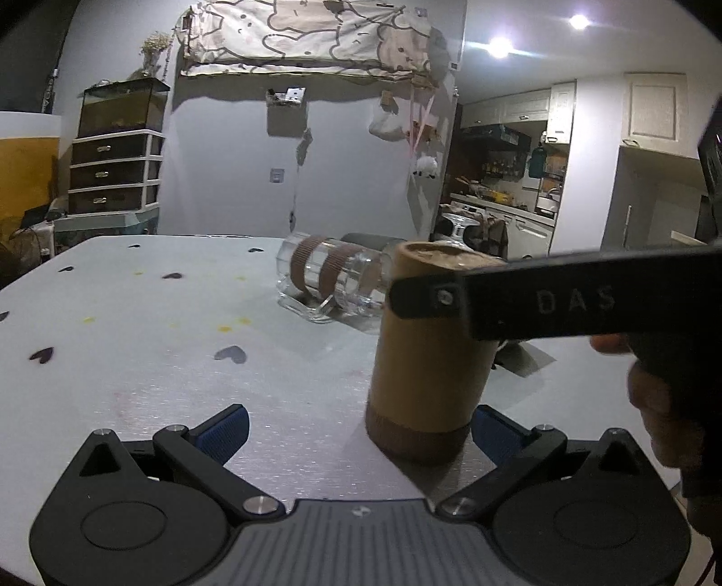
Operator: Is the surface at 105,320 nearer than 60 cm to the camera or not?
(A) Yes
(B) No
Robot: A
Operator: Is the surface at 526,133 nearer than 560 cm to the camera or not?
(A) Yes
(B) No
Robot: A
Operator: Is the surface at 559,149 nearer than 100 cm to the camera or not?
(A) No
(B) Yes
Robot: A
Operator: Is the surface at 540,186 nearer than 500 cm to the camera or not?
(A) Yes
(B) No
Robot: A
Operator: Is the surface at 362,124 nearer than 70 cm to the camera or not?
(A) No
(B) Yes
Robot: A
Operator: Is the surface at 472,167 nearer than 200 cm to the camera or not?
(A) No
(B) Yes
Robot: A
